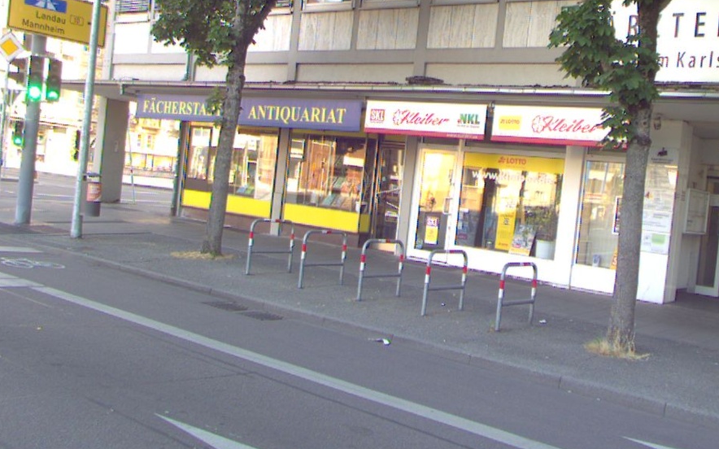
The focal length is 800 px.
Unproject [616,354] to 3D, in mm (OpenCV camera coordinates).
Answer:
(2796, 1354, 8590)

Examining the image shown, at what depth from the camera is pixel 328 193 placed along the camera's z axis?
733 inches

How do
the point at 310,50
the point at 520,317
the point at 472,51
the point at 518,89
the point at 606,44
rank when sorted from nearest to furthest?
1. the point at 606,44
2. the point at 520,317
3. the point at 518,89
4. the point at 472,51
5. the point at 310,50

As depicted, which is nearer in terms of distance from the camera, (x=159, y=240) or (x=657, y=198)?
(x=657, y=198)

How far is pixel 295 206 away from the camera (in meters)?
18.2

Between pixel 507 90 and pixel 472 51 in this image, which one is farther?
pixel 472 51

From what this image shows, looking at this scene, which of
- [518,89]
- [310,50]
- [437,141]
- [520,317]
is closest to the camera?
[520,317]

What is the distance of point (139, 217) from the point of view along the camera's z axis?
20.0 metres

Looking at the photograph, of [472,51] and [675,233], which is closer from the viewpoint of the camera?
[675,233]

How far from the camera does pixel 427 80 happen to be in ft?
45.9

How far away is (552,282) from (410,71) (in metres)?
5.18

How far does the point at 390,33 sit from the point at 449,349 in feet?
31.9

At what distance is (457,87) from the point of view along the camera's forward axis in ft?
50.9

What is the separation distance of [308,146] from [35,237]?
6342 mm

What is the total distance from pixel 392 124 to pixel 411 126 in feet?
1.41

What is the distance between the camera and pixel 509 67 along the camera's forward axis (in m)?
14.8

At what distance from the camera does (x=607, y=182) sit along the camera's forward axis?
14.0m

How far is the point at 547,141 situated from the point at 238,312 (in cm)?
568

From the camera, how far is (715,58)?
1071 cm

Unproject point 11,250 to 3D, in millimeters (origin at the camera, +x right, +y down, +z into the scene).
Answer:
(-5312, 373, 12758)

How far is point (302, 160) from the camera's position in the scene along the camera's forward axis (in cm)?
1876

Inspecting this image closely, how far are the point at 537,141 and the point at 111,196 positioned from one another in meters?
14.5

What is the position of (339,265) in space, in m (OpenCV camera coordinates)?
(-0.34, 0.69, 14.25)
